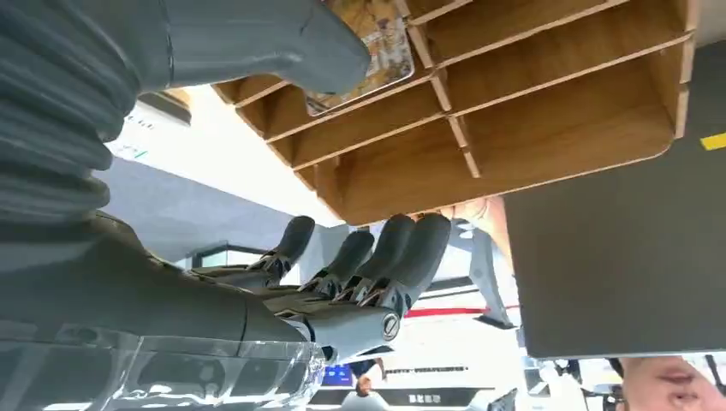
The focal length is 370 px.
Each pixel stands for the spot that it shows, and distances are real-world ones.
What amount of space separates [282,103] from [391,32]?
8.2 cm

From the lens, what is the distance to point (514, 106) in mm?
230

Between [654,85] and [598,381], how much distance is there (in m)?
2.063

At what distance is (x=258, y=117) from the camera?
0.688 ft

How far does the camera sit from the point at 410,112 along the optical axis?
0.197 metres

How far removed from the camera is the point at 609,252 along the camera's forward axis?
0.824ft

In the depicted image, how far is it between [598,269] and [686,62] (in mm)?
143

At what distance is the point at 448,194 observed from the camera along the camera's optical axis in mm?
230

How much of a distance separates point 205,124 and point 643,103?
351 mm

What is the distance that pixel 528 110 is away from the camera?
0.737ft

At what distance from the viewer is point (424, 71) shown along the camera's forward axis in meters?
0.171

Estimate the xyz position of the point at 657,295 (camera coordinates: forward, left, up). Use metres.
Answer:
(0.226, -0.182, -0.054)

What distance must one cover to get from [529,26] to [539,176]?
0.085 meters

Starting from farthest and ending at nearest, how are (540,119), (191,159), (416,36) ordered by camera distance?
(191,159) → (540,119) → (416,36)

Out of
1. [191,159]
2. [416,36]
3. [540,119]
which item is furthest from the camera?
[191,159]

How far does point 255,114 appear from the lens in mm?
208

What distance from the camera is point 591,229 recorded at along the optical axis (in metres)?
0.263

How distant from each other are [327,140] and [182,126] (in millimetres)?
175

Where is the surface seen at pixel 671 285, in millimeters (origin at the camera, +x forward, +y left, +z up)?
(226, -190, -48)

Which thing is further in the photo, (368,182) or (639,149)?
(368,182)

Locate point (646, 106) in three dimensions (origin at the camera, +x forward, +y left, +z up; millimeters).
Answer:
(194, -150, 54)
